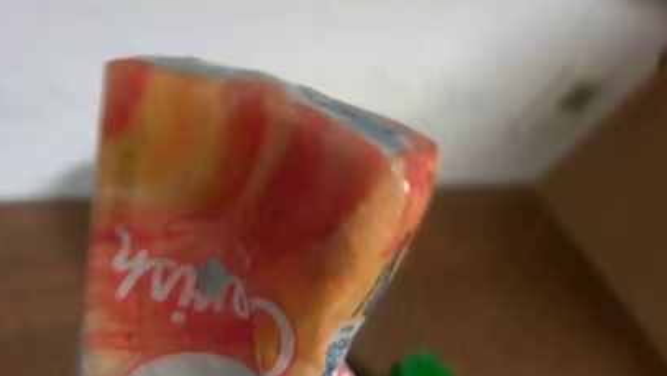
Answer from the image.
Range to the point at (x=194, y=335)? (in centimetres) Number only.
9.6

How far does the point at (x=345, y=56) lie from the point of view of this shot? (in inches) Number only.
23.2

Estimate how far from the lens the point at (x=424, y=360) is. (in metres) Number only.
0.549

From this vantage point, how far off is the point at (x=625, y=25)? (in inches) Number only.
30.8

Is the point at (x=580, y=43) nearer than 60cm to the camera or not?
No.

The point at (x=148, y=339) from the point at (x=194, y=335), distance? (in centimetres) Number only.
0.9

